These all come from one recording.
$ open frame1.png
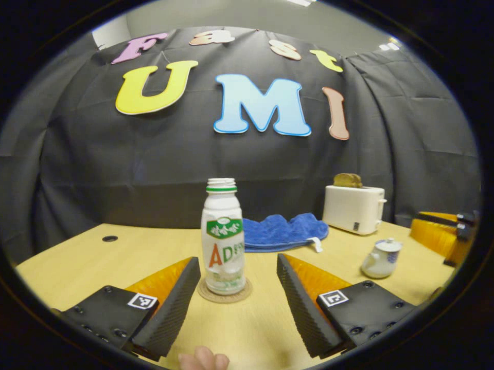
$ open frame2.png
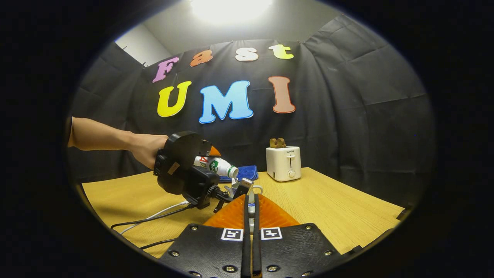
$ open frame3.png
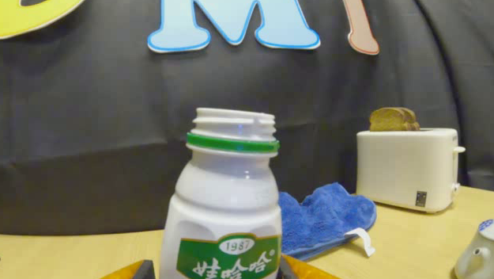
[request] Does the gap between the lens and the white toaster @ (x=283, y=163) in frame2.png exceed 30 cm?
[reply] yes
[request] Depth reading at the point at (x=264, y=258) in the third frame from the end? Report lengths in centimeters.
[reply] 31.2 cm from the camera.
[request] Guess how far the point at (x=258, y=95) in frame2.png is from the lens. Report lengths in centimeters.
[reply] About 74.2 cm.
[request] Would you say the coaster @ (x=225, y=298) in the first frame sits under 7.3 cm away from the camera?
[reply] no
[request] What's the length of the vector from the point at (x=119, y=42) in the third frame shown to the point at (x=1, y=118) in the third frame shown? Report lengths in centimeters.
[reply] Just about 29.2 cm.
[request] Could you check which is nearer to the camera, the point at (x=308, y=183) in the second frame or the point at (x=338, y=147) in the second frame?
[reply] The point at (x=308, y=183) in the second frame, I think.
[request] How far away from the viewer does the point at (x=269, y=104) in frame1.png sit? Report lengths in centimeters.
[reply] That's 51.7 cm.
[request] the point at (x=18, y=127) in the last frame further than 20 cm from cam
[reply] yes
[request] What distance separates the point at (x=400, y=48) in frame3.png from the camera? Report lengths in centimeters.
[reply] Looks like 61.2 cm.
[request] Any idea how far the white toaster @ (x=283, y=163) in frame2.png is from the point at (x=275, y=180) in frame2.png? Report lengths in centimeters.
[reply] Straight line: 10.8 cm.
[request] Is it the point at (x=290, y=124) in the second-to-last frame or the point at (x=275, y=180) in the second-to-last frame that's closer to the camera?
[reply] The point at (x=275, y=180) in the second-to-last frame, it seems.
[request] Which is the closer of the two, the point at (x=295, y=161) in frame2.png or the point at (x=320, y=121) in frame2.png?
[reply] Should be the point at (x=295, y=161) in frame2.png.
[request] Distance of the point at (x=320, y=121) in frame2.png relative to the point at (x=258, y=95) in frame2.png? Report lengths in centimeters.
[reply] approx 44.1 cm
